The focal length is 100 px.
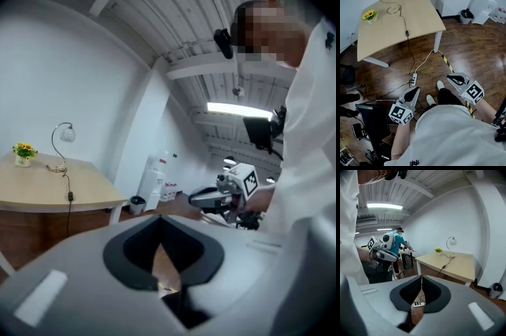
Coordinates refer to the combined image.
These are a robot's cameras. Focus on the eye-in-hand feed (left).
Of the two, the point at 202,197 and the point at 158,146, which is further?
the point at 158,146

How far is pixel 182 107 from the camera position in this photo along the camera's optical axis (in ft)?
8.239

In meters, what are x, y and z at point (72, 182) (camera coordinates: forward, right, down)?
(0.488, -0.643, 0.105)

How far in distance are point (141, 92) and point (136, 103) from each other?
223 millimetres

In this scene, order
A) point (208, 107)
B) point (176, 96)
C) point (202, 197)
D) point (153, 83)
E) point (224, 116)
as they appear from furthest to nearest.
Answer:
point (224, 116) → point (176, 96) → point (208, 107) → point (153, 83) → point (202, 197)

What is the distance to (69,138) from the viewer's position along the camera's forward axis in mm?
526

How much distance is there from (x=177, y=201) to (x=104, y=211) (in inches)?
92.21

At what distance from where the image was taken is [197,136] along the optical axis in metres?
4.088

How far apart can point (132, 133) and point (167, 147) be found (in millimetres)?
1399

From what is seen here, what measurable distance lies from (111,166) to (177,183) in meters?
2.827

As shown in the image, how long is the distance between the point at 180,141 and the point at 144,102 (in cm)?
190.2

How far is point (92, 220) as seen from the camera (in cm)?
102.2

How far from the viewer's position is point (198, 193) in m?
0.265

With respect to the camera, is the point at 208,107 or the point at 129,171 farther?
the point at 208,107

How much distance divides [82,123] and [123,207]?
1.499 m

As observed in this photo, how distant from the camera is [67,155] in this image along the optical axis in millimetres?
859

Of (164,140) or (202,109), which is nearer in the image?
(164,140)

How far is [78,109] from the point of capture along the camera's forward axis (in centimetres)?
80.8

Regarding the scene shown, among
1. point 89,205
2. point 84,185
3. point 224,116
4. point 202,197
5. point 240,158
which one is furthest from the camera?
point 240,158

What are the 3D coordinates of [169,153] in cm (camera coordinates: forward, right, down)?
(276.6, 3.2, -41.5)

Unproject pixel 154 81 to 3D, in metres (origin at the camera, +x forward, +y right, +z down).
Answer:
(1.331, -0.180, -1.448)

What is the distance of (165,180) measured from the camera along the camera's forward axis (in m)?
3.070

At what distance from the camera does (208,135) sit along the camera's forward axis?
15.852ft
